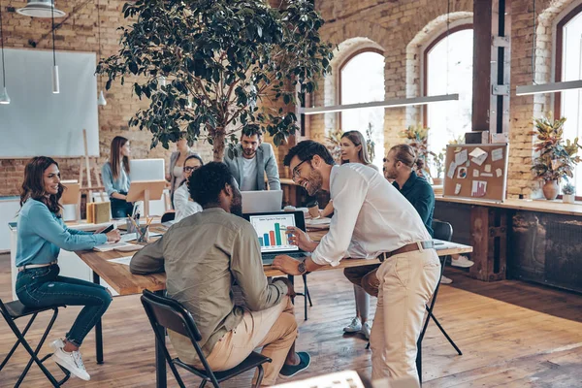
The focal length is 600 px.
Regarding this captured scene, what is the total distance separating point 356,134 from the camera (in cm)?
517

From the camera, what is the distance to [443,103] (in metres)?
8.43

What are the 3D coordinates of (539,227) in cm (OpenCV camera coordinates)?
(251, 34, 607)

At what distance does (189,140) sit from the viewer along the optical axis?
3752mm

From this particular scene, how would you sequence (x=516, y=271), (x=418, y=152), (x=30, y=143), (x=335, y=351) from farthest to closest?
(x=30, y=143) > (x=418, y=152) > (x=516, y=271) > (x=335, y=351)

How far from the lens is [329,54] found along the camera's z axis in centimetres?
411

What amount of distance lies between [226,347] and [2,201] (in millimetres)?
6747

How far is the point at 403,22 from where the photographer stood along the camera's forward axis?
8578mm

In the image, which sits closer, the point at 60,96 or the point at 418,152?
the point at 418,152

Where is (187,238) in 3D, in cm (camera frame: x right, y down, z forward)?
(-45, 19, 262)

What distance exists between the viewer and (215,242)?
2574mm

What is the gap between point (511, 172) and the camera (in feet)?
23.1

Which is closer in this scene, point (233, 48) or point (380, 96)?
point (233, 48)

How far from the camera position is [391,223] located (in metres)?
2.96

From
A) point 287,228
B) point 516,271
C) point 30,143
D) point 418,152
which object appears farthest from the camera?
point 30,143

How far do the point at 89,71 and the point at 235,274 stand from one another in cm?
807

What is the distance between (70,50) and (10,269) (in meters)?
3.93

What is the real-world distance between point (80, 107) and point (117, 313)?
5.42m

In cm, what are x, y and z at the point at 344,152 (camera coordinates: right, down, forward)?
(47, -36, 520)

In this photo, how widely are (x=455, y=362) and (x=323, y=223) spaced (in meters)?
1.35

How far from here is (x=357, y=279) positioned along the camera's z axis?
13.4 ft

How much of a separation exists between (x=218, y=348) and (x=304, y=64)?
207 centimetres

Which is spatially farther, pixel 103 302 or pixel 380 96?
pixel 380 96
